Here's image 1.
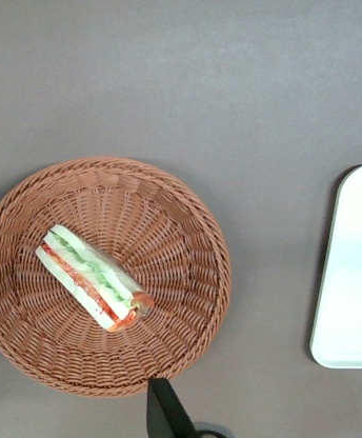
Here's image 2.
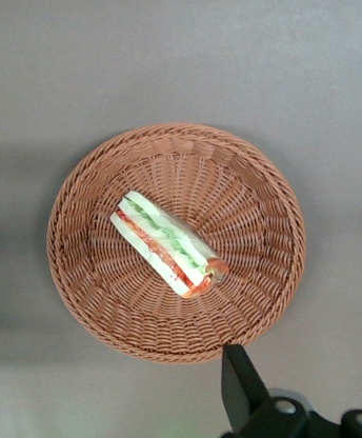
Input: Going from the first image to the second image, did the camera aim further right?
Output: no
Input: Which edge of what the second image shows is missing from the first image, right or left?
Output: left
